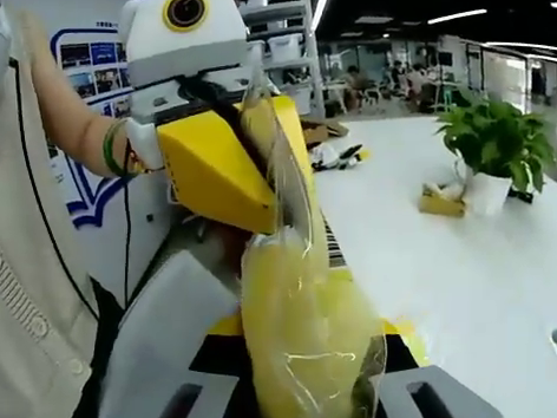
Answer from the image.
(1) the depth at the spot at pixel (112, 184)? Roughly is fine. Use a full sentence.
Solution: The range from the camera to the spot at pixel (112, 184) is 1.4 m.
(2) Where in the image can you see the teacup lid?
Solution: I can't tell, because I don't see any teacup lid.
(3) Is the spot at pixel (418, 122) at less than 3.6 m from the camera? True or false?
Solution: true
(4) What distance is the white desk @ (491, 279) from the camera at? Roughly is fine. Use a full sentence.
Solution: From the viewpoint of this photo, the white desk @ (491, 279) is 0.4 m away.
